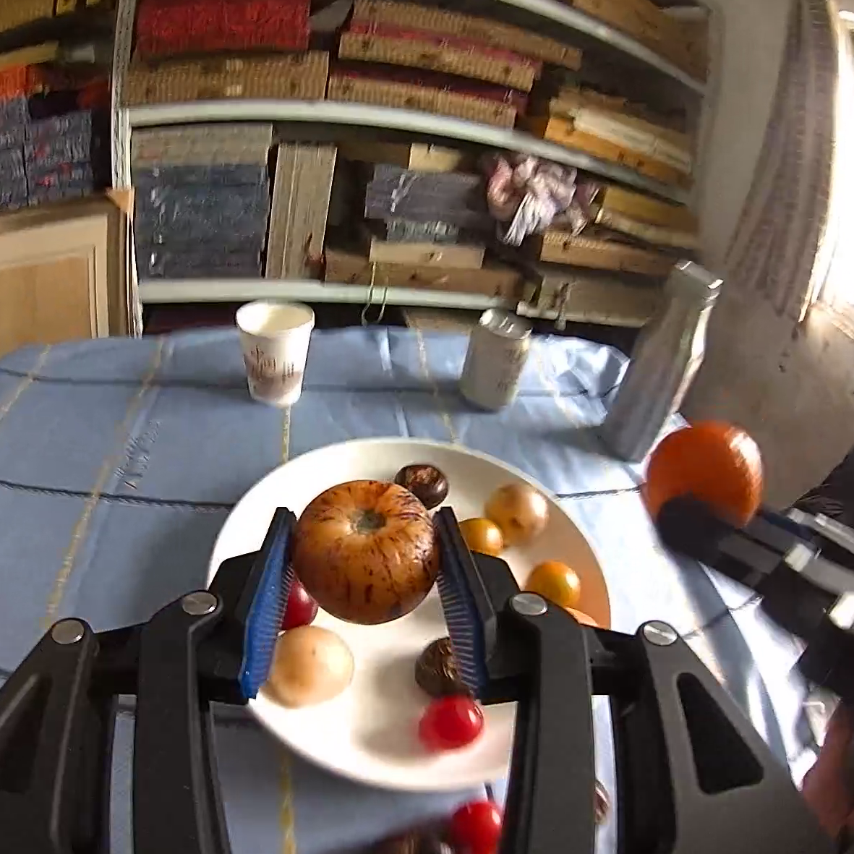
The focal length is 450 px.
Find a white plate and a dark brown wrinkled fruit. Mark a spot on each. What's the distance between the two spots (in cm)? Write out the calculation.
White plate: pixel (362, 735), depth ~ 18.8 cm
Dark brown wrinkled fruit: pixel (423, 481), depth ~ 32.4 cm
Difference in the image plane ~ 12.6 cm
Depth difference = 32.4 - 18.8 = 13.6 cm
Total distance = sqrt(difference in the image plane**2 + depth difference**2) = sqrt(12.6**2 + 13.6**2) = 18.5 cm
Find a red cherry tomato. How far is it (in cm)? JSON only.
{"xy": [450, 722], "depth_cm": 17.6}
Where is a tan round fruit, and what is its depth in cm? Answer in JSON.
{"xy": [519, 510], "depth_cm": 28.7}
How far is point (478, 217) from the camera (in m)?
1.199
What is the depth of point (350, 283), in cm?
125.9
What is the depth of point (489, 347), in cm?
42.8
